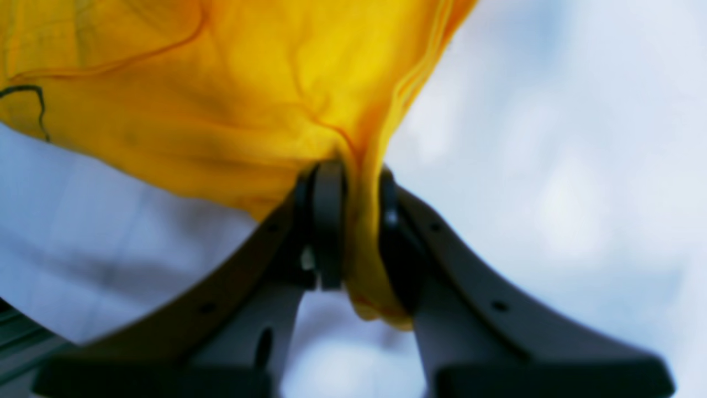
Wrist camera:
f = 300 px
Prompt: What distance separates the spot at pixel (186, 231) from the camera? Report lengths in cm.
Response: 14.5 cm.

Prompt: For the spot at pixel (444, 283) and the spot at pixel (141, 142), whose distance to the camera is larger?
Response: The spot at pixel (141, 142).

Prompt: Give me the depth of the spot at pixel (384, 197). Report lengths in cm.
Response: 9.2 cm.

